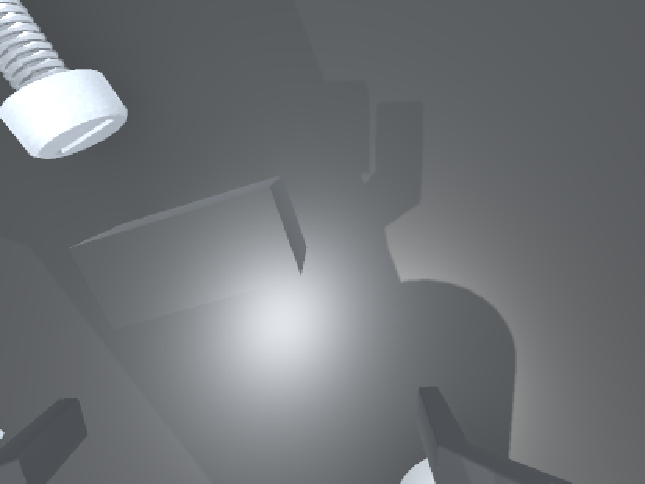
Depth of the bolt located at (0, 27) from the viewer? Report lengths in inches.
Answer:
Roughly 4.2 in.
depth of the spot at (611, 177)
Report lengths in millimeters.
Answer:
Roughly 136 mm.
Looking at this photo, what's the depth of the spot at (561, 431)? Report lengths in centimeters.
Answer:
Roughly 16.8 cm.
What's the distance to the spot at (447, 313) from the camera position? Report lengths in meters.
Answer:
Roughly 0.152 m.
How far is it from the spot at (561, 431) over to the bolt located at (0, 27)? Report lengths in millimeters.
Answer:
Roughly 255 mm.
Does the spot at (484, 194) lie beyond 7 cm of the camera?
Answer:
Yes.
